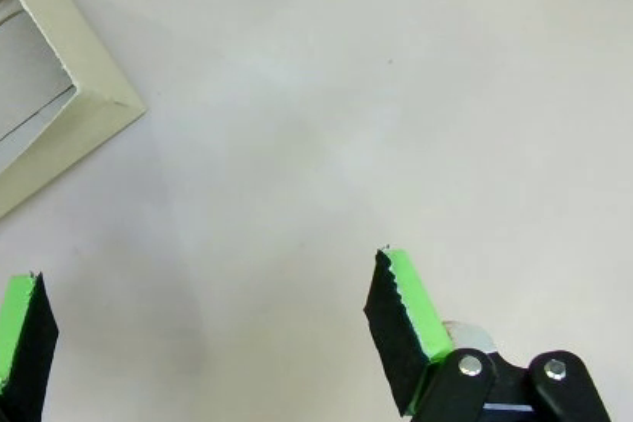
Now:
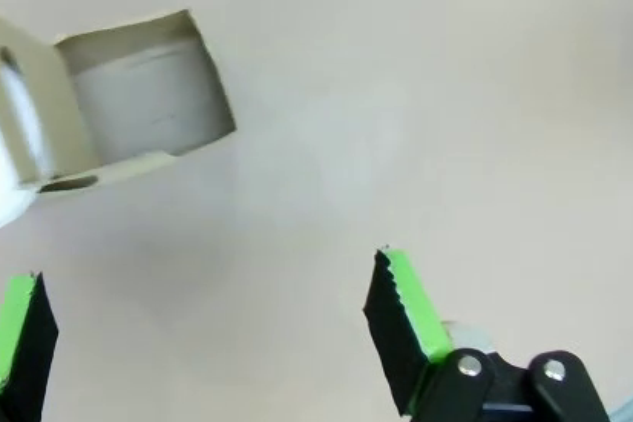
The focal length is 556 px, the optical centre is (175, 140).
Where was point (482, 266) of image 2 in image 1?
[612, 200]
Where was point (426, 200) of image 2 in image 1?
[501, 120]
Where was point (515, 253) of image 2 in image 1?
out of view
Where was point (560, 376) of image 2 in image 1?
on the gripper
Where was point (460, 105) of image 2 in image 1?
out of view
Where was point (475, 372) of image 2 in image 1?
on the gripper
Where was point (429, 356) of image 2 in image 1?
on the gripper
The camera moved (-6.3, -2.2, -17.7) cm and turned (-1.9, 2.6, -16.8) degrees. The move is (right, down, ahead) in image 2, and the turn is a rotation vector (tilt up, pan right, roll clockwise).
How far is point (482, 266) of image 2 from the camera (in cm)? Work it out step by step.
In image 1: (612, 200)
Lens distortion: too large to triangulate
Depth by eye ≈ 39.7 cm
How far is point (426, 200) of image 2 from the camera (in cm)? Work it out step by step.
In image 1: (501, 120)
Lens distortion: too large to triangulate
Depth by eye ≈ 40.4 cm
